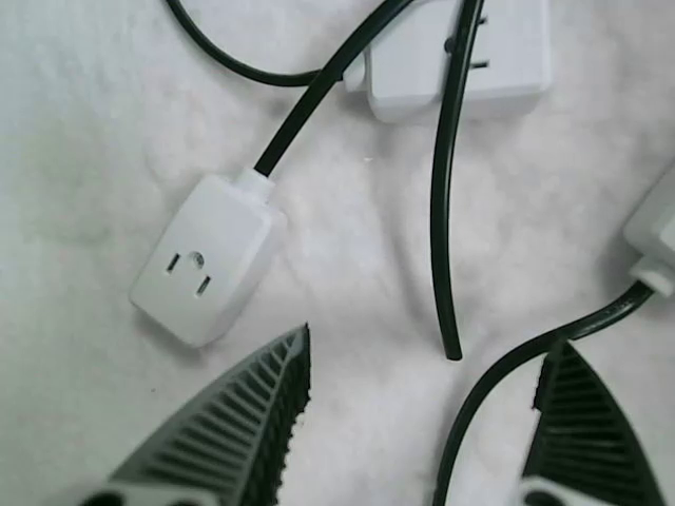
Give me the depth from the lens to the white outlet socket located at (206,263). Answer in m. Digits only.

0.127

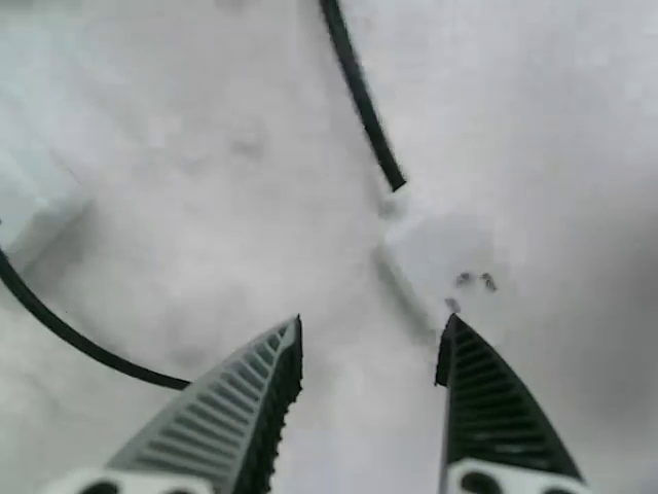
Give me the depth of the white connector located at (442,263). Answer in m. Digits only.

0.146

